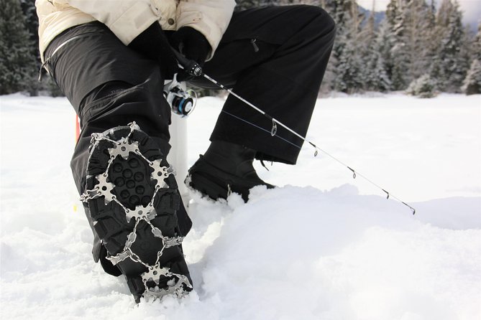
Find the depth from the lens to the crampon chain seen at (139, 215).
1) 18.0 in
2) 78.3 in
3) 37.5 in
3) 37.5 in
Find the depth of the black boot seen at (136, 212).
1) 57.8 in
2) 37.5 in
2) 37.5 in
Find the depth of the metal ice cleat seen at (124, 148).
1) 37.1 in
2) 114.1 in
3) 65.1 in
1) 37.1 in
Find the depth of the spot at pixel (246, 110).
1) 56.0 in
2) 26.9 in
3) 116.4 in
1) 56.0 in
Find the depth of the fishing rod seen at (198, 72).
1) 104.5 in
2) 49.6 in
2) 49.6 in
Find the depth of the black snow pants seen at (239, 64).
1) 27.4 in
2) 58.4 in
2) 58.4 in
